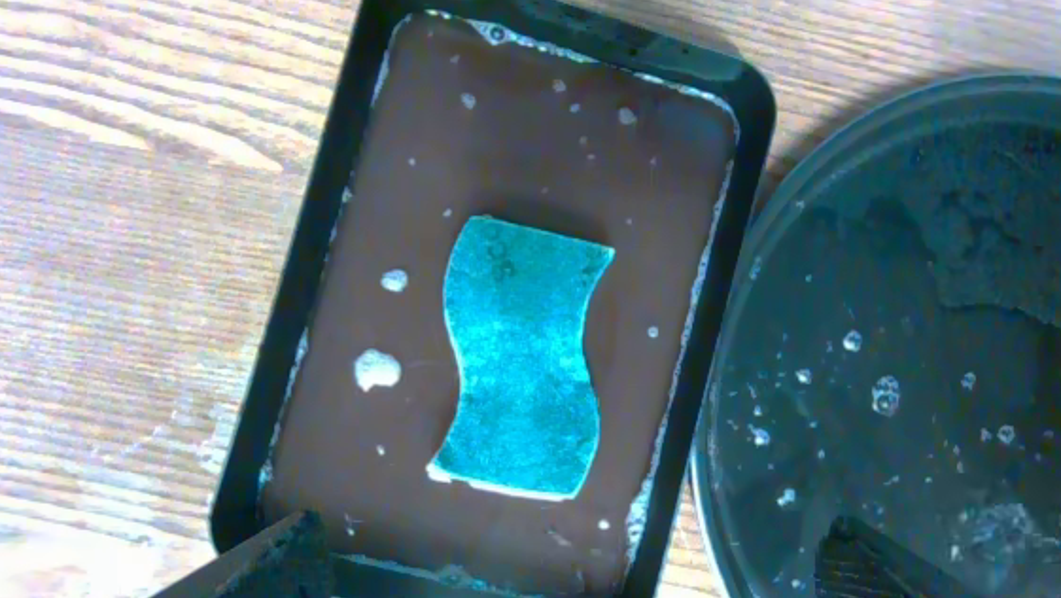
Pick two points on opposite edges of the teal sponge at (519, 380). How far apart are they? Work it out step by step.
Physical size: about 12.3 cm
Edge pixels: (510, 493), (532, 227)
Size in pixels = sqrt((532 - 510)^2 + (493 - 227)^2) = 267 px
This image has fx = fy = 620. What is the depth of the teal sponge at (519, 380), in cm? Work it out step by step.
Distance from the camera = focal length * physical size / size in pixels = 620 * 12.3 / 267 = 28.6 cm
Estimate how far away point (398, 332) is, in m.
0.28
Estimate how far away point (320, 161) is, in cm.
26.0
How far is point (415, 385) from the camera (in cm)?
28.5
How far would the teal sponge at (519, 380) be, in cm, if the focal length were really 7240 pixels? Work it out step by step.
Distance from the camera = focal length * physical size / size in pixels = 7240 * 12.3 / 267 = 333.5 cm
